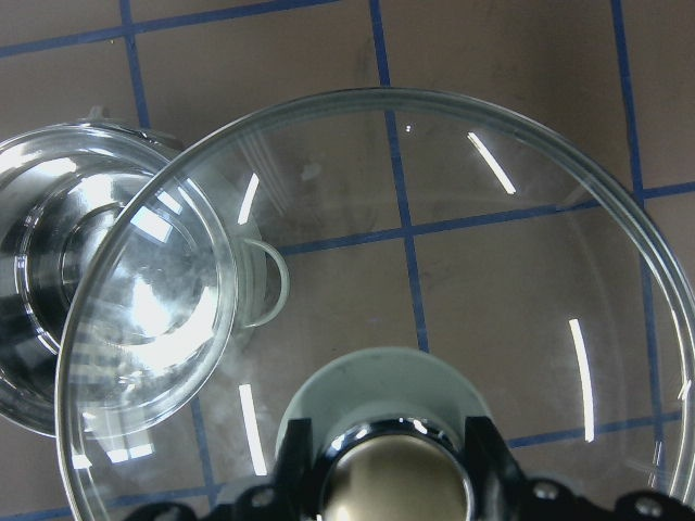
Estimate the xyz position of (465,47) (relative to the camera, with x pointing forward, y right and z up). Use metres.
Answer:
(0.491, 0.109, 0.206)

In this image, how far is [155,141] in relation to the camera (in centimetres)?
38.7

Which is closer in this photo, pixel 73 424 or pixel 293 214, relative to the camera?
pixel 73 424

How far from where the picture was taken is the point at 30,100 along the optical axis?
49.2 cm

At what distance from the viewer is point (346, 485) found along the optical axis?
0.127 m

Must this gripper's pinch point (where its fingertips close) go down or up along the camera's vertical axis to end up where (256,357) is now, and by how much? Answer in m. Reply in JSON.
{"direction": "down", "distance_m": 0.030}

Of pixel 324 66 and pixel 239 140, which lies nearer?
pixel 239 140

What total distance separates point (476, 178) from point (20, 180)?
0.395 m

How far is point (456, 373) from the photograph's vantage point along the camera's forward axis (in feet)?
0.517

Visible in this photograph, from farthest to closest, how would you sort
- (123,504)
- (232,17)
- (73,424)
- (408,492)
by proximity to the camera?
(232,17)
(123,504)
(73,424)
(408,492)

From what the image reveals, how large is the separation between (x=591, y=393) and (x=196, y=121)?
0.485 meters

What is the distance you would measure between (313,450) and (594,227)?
0.443 metres

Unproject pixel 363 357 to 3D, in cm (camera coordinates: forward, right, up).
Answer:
(15.4, 0.3, -3.1)

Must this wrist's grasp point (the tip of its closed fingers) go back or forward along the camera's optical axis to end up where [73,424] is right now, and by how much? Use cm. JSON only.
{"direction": "forward", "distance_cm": 2.9}

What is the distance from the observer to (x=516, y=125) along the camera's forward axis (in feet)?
0.590

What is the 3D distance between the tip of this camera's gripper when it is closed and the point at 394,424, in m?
0.031

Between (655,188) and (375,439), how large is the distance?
490 mm

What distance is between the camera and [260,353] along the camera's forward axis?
0.450 meters

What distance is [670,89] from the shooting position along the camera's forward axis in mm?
495

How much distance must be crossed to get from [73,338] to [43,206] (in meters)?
0.314

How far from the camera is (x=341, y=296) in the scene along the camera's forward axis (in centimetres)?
50.2

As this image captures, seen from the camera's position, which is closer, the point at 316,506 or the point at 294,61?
the point at 316,506

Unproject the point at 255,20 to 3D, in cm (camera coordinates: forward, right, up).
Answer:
(48.7, -9.6, 23.1)

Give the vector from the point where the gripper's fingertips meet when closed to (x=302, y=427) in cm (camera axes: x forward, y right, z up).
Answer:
(-1.3, -2.6, 1.0)

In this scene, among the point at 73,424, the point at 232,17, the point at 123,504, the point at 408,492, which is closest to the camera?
the point at 408,492

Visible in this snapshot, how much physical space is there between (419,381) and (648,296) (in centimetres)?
44.6

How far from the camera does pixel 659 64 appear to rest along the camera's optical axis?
0.493 meters
